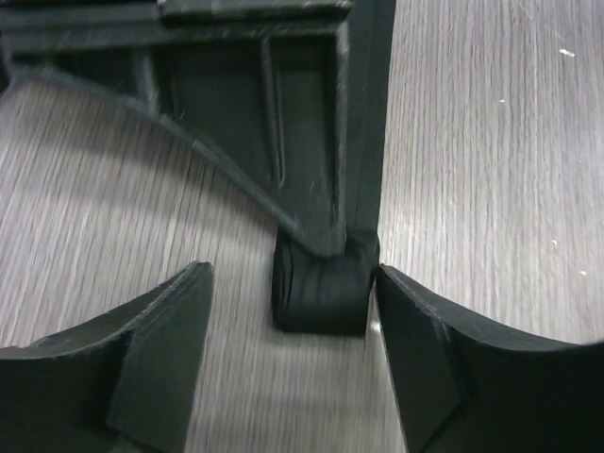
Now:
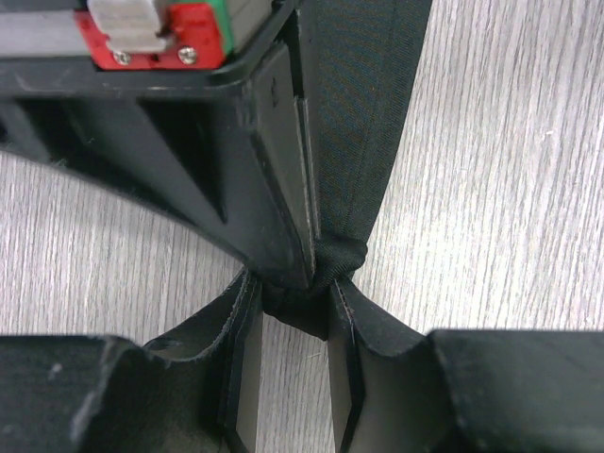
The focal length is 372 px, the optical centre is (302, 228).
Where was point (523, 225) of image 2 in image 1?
[493, 164]
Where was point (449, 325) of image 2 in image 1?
[446, 244]
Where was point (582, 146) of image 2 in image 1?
[525, 112]
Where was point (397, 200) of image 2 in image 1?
[394, 139]
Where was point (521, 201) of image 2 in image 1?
[489, 146]
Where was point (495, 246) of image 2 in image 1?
[475, 179]
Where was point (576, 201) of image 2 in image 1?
[527, 149]
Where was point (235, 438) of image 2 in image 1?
on the gripper
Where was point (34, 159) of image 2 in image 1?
moved
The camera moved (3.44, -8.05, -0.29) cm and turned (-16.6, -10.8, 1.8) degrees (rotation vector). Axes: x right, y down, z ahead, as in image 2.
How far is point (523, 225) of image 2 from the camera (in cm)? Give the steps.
Same point in image 1: (493, 164)
Lens distortion: small
Without the rotation = (493, 164) rotated by (16.6, 10.8, -1.8) degrees = (617, 16)
Shift in y = 16 - 225 = -209 px
Pixels from centre = 16 - 228 = -212 px
Depth = (focal length * move down - pixels from centre * move ahead) / shift = (372 * (-8.05) - (-212) * (-0.29)) / (-209) = (-2994.6 - 61.48) / (-209) = -3056.08 / (-209) = 14.6 cm
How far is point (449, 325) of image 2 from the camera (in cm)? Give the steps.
Same point in image 1: (446, 244)
Lens distortion: small
Without the rotation = (446, 244) rotated by (16.6, 10.8, -1.8) degrees = (540, 123)
Shift in y = 123 - 325 = -202 px
Pixels from centre = 123 - 228 = -105 px
Depth = (focal length * move down - pixels from centre * move ahead) / shift = (372 * (-8.05) - (-105) * (-0.29)) / (-202) = (-2994.6 - 30.45) / (-202) = -3025.05 / (-202) = 15.0 cm
